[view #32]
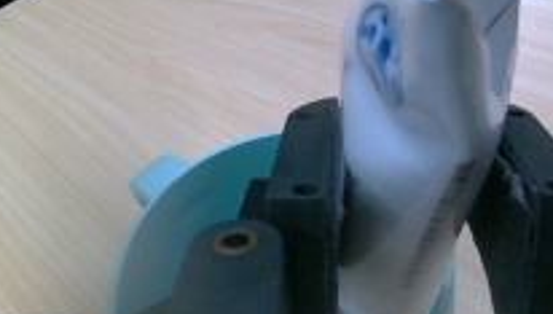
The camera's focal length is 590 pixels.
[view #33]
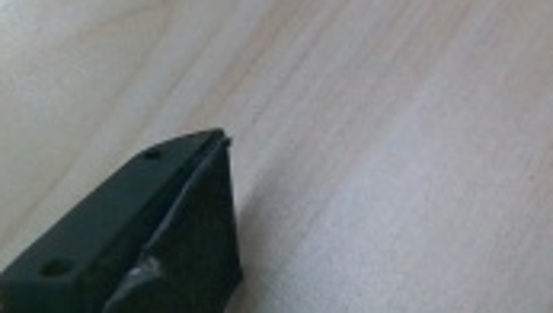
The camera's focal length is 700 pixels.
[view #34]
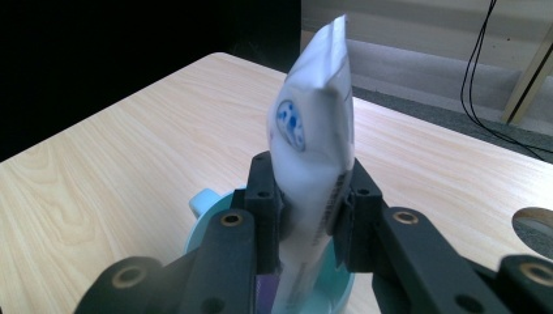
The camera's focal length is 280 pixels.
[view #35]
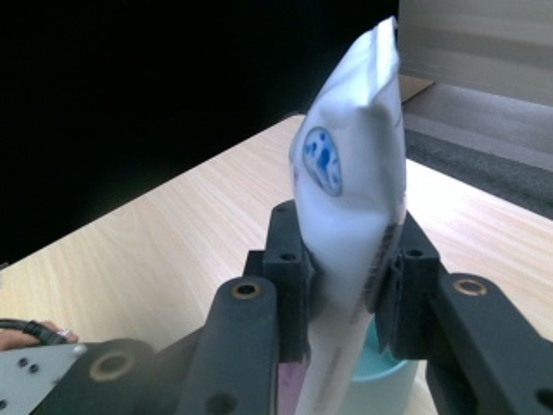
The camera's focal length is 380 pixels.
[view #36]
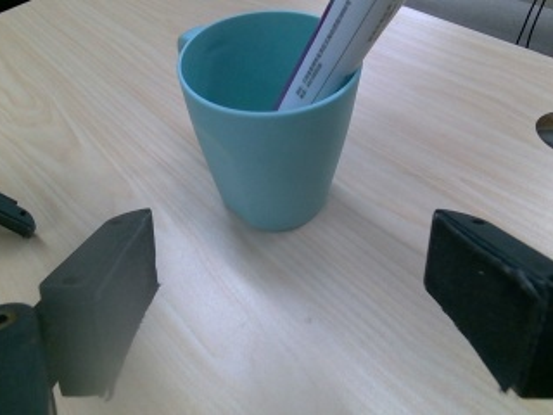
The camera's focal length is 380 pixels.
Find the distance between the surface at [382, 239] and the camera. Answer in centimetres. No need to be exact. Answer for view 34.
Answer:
7 centimeters
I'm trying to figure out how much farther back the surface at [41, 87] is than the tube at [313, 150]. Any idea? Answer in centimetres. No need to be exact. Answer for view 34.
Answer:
68 centimeters
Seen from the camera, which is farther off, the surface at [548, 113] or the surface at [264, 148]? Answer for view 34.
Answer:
the surface at [548, 113]
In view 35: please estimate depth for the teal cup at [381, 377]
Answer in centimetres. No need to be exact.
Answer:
20 centimeters
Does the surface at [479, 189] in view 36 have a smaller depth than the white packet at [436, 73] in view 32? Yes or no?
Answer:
no
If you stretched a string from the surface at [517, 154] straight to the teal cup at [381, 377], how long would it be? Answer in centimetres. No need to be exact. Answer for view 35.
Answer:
149 centimeters
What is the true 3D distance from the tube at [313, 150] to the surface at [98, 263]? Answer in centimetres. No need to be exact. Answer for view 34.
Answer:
28 centimeters
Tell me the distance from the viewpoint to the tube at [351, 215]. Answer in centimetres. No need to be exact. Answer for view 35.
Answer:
7 centimeters
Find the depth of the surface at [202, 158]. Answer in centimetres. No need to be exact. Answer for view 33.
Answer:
9 centimeters
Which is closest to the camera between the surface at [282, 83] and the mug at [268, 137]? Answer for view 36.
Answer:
the mug at [268, 137]
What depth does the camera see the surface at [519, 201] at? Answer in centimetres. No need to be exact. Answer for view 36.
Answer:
25 centimeters
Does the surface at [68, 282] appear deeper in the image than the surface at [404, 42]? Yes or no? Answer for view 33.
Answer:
no
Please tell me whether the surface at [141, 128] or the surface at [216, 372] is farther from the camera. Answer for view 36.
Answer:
the surface at [141, 128]
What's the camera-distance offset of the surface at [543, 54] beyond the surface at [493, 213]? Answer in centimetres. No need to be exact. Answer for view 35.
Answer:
72 centimeters
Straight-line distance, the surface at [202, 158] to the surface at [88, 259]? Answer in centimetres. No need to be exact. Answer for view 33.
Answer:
2 centimeters
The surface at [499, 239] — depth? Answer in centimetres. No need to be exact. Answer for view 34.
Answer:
23 centimeters
